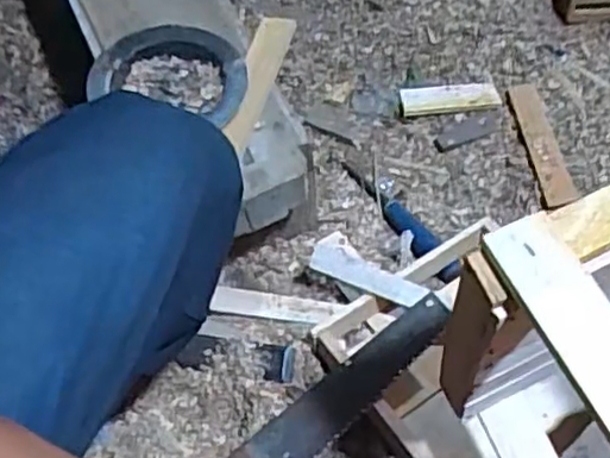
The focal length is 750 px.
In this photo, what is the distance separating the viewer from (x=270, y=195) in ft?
1.998

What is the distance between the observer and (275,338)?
2.224 feet

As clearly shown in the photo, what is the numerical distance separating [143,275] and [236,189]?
0.310ft

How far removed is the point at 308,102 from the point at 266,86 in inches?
8.91

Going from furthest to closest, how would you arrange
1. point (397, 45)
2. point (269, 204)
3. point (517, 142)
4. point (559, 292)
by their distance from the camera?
point (397, 45), point (517, 142), point (269, 204), point (559, 292)

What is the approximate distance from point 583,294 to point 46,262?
0.293 meters

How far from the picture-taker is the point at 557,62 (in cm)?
86.0

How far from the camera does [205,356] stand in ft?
2.204

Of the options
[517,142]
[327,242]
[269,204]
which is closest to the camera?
[269,204]

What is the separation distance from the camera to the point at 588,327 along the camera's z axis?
332 mm

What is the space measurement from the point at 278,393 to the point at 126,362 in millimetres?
208

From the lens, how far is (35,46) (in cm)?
90.9

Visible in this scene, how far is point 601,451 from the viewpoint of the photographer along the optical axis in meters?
0.493

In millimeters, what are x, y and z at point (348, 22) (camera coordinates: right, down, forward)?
(55, -243, 921)

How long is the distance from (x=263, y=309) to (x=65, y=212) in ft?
0.860

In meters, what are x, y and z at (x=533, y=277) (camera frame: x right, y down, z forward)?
(0.108, 0.023, 0.347)

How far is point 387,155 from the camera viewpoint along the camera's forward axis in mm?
824

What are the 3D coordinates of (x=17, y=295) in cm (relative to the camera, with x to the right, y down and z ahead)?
(-15.5, 3.8, 43.3)

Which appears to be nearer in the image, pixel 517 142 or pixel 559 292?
pixel 559 292

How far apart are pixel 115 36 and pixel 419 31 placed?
1.235 ft

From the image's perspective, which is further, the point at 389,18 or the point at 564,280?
the point at 389,18

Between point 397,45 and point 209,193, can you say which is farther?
point 397,45

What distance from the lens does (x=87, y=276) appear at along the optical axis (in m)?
0.448
